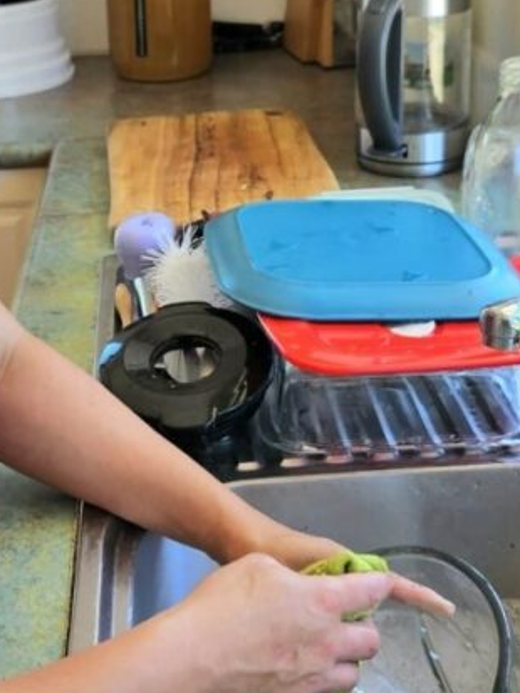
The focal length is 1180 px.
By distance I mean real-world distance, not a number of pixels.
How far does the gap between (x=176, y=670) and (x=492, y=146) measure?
0.77 meters

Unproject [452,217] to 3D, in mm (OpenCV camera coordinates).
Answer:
(173, -118, 1068)

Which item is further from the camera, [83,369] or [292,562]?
[83,369]

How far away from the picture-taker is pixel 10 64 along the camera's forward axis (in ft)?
6.21

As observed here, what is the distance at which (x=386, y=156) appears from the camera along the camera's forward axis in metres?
1.50

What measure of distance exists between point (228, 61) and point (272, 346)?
1.23m

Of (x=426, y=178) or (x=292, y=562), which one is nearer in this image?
(x=292, y=562)

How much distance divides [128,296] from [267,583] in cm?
55

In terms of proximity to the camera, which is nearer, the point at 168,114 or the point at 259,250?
the point at 259,250

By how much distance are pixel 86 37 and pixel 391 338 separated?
4.57 feet

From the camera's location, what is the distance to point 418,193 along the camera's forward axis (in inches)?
50.9

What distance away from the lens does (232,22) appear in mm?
2142

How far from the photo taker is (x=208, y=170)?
147cm

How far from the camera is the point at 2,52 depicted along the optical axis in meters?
1.88

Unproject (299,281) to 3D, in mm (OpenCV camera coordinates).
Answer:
(31, -54, 952)

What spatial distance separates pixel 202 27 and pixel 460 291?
1142 mm

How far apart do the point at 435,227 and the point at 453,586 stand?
0.37 meters

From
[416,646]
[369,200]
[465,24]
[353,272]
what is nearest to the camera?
[416,646]

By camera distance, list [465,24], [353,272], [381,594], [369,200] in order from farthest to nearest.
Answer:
[465,24]
[369,200]
[353,272]
[381,594]

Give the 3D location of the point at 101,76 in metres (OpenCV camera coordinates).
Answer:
(-0.27, -0.47, 2.00)

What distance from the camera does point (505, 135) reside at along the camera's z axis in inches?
47.6

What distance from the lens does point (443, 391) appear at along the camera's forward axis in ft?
3.32

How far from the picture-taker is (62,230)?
4.49 feet
